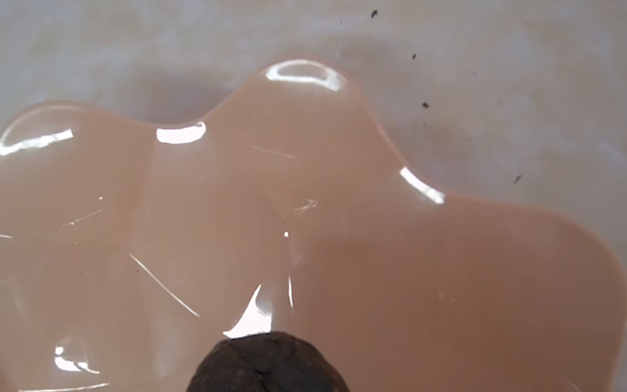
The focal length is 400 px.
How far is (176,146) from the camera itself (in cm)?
14.6

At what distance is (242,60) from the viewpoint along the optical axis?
0.713 feet

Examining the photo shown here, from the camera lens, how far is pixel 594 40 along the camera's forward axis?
22.0 centimetres

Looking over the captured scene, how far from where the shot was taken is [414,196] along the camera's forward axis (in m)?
0.14

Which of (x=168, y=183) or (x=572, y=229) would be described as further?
(x=168, y=183)

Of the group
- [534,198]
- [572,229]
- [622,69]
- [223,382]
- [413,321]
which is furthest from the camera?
[622,69]

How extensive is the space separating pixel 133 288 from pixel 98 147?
2.18 inches

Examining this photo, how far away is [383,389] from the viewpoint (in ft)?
0.50

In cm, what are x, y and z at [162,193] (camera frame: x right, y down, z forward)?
(-5.9, 0.0, 15.2)

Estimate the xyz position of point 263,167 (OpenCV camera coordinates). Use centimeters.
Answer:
(-1.9, -0.9, 14.9)

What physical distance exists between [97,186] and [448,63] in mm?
171

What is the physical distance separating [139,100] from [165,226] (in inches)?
3.34

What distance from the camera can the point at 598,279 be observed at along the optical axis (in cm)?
11.4

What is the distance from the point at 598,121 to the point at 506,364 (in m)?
0.13

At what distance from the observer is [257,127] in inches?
5.65

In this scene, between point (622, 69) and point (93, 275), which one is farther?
point (622, 69)

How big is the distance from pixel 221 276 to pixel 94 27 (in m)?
0.16

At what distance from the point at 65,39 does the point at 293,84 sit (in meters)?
0.16

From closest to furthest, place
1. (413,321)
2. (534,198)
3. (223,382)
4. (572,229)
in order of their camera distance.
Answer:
(223,382), (572,229), (413,321), (534,198)

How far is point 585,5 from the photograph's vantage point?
227 mm

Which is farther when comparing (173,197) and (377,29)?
(377,29)

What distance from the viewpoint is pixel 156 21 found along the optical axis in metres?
0.23

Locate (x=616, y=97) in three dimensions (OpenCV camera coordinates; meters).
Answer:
(0.137, -0.040, 0.210)
